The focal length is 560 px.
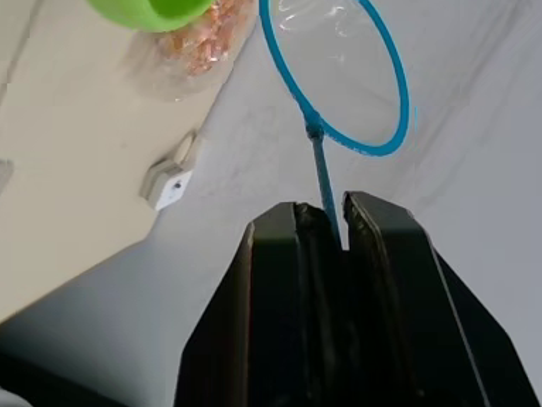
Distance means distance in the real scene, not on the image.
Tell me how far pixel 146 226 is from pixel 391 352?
2.385 feet

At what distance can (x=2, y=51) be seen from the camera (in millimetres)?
302

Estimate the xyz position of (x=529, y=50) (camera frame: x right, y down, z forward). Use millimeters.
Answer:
(285, -168, 591)

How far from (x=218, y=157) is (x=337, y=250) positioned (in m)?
0.657

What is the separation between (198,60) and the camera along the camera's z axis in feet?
1.809

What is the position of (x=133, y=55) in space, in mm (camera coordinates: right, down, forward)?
(-109, -118, 435)

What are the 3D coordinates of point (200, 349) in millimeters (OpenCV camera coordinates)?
(-8, 17, 67)

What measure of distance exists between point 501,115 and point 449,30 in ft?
0.375

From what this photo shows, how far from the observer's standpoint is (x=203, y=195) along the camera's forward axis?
0.753m

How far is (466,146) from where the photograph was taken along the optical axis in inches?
25.07

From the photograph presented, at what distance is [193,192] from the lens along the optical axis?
2.479 ft

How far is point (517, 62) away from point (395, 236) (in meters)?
0.607

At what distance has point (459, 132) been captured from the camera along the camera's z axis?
0.638 meters

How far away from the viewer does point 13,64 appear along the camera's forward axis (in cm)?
31.7

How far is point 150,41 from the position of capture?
1.464 ft

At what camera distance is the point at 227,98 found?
0.699 meters

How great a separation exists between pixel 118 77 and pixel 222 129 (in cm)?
28.9
